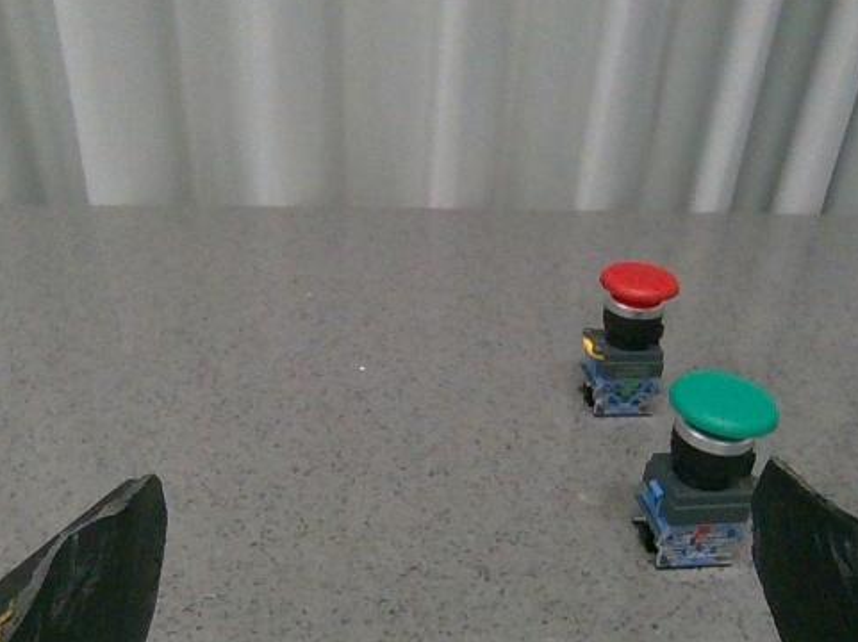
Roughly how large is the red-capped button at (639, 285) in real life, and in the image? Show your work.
Physical size ~ 3.7 cm
Edges: (600, 277), (677, 293)
Size in the image = sqrt((677 - 600)**2 + (293 - 277)**2) = 79 px
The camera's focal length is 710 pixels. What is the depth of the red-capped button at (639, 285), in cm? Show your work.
Distance = focal length * physical size / size in the image = 710 * 3.7 / 79 = 33.3 cm
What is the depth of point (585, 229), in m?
0.642
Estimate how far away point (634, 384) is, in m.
0.374
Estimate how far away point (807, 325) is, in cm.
47.9
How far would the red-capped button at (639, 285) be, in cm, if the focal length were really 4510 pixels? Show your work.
Distance = focal length * physical size / size in the image = 4510 * 3.7 / 79 = 211.2 cm
